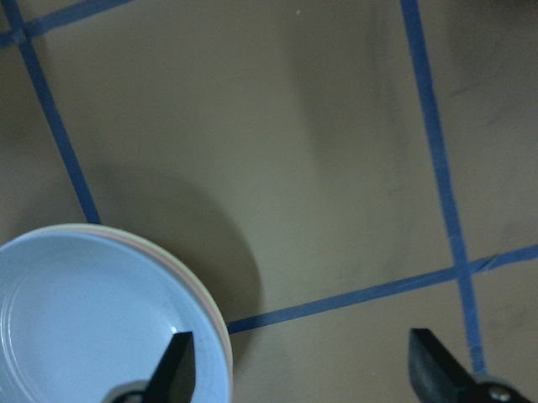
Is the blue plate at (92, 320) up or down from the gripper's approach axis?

down

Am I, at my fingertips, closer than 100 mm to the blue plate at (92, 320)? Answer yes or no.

no

